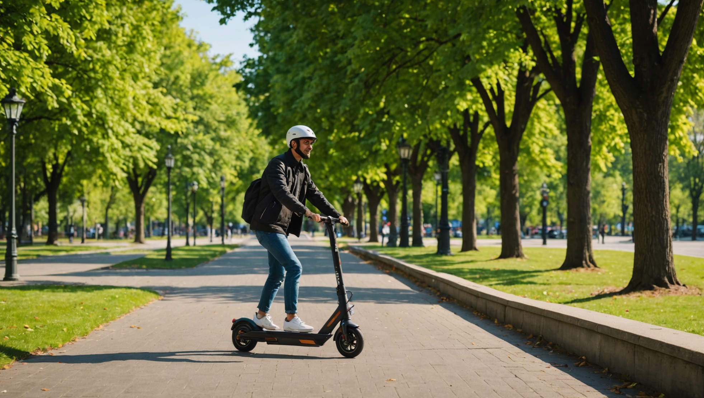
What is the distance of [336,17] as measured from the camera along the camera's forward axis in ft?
60.4

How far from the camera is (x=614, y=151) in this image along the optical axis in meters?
26.3

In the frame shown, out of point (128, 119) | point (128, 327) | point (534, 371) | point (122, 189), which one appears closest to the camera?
point (534, 371)

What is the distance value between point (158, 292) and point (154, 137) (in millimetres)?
24286

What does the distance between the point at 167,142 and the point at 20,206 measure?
19.2 m

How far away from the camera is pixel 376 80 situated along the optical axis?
18.9 meters

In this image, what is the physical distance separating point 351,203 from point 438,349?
177ft

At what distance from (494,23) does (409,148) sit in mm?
12938

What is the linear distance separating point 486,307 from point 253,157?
44.3 m

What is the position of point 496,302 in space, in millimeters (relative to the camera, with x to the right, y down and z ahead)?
(1947, 1394, 9346)

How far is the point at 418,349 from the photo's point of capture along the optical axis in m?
7.03

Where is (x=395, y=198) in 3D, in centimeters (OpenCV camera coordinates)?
(232, -4, 3729)

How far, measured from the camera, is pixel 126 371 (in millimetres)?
5813

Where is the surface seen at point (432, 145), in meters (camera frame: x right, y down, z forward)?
(3.46, -2.29, 29.85)

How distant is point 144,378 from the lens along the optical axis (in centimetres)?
554

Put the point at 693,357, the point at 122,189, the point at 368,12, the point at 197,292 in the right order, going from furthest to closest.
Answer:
1. the point at 122,189
2. the point at 368,12
3. the point at 197,292
4. the point at 693,357

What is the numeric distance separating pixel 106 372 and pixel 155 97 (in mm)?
18791

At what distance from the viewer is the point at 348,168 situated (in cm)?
2821

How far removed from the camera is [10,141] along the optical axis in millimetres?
14708

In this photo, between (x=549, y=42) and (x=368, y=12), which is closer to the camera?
(x=368, y=12)

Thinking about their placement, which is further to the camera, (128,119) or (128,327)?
(128,119)

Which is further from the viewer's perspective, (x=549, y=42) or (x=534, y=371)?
(x=549, y=42)

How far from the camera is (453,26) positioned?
1568cm
